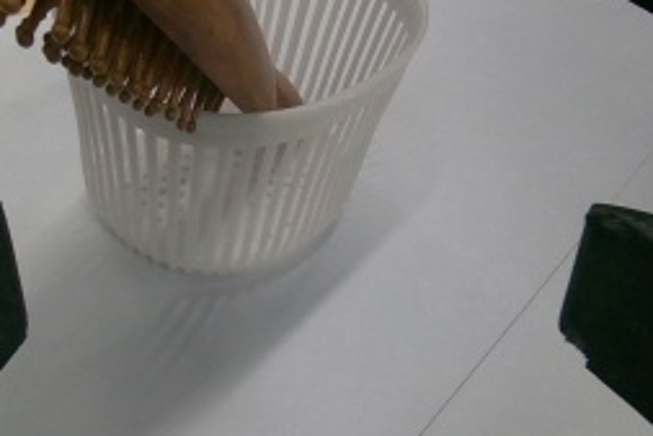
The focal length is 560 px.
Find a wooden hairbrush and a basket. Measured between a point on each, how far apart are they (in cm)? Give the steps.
Wooden hairbrush: pixel (187, 52), depth: about 12.2 cm
Basket: pixel (220, 197), depth: about 19.1 cm
Gap in the image plane: about 2.2 cm
Depth gap = 19.1 - 12.2 = 6.9 cm
Total distance = sqrt(gap in the image plane^2 + depth gap^2) = sqrt(2.2^2 + 6.9^2) = 7.2 cm
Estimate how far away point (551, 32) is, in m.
0.414
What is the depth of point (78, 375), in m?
0.205
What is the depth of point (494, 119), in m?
0.340
